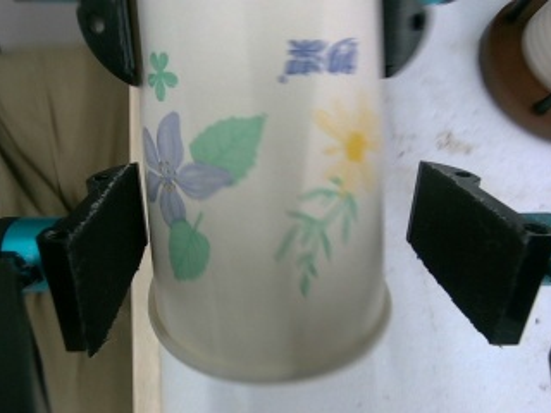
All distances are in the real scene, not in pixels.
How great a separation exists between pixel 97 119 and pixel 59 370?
20.7 centimetres

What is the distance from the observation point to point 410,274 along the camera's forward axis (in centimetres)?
20.8

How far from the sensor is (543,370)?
0.659 ft

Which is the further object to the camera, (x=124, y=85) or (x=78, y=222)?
(x=124, y=85)

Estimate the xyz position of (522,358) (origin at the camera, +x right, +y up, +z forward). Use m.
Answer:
(0.127, -0.079, 0.202)

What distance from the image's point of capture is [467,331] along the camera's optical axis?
0.203 meters

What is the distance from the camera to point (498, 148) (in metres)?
0.233

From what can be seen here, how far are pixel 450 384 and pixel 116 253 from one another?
0.183m

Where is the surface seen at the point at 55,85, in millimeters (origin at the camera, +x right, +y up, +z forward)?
(-193, 107, 314)

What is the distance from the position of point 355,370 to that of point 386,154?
122 mm

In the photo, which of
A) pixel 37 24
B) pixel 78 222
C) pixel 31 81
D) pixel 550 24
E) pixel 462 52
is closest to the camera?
pixel 78 222

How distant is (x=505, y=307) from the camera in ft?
0.247

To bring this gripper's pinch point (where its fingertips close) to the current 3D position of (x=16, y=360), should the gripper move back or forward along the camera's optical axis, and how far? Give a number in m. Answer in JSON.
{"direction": "back", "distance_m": 0.064}

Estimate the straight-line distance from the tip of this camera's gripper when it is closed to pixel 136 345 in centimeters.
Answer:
12.2

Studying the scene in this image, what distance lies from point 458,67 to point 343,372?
0.652ft

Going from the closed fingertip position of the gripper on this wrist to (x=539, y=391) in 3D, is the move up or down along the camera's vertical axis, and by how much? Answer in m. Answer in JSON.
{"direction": "down", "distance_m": 0.085}

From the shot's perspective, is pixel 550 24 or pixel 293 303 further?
pixel 550 24

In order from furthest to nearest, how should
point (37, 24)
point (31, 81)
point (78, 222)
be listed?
point (37, 24) → point (31, 81) → point (78, 222)

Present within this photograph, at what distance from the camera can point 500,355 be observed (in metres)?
0.201

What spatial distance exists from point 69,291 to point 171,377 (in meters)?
0.133

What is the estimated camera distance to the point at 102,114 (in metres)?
0.321

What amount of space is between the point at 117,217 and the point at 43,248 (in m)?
0.024

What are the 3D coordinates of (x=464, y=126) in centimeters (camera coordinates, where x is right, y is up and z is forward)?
(11.4, 4.9, 23.6)

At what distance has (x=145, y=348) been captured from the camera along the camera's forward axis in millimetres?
188

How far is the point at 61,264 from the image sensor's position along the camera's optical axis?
0.069m

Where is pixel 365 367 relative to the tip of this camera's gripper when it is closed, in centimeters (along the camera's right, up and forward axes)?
(4.5, -7.3, 8.0)
